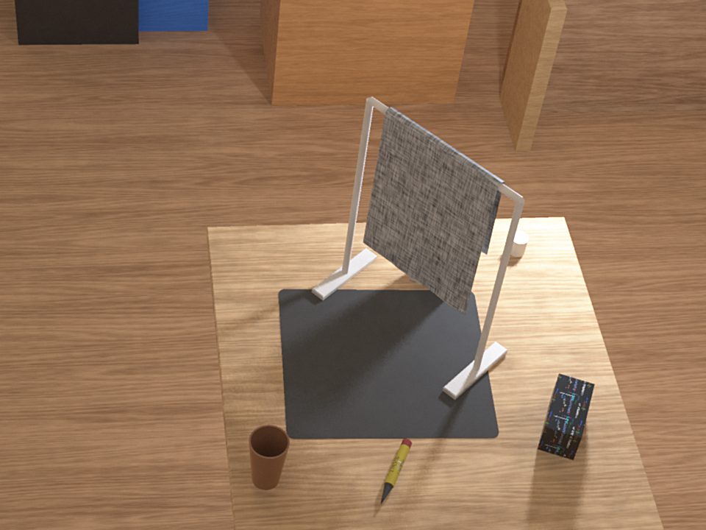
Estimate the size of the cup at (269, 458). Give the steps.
Physical span ≈ 11.5 cm
Endpoints: (269, 425), (269, 489)
Span in pixels = 489 - 425 = 64 px
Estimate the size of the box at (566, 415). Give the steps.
Physical span ≈ 14.5 cm
Endpoints: (556, 454), (576, 378)
Span in pixels = sqrt((576 - 556)^2 + (454 - 378)^2) = 79 px
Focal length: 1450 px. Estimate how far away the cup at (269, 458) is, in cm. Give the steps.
Depth = focal length * physical span / span in pixels = 1450 * 11.5 / 64 = 260.5 cm
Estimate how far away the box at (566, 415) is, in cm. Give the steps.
Depth = focal length * physical span / span in pixels = 1450 * 14.5 / 79 = 266.1 cm
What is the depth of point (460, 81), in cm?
468.0
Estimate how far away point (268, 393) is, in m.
2.66
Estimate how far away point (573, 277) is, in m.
2.94
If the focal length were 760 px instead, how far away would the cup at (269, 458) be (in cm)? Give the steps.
Depth = focal length * physical span / span in pixels = 760 * 11.5 / 64 = 136.6 cm
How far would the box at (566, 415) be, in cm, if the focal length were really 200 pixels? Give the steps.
Depth = focal length * physical span / span in pixels = 200 * 14.5 / 79 = 36.7 cm
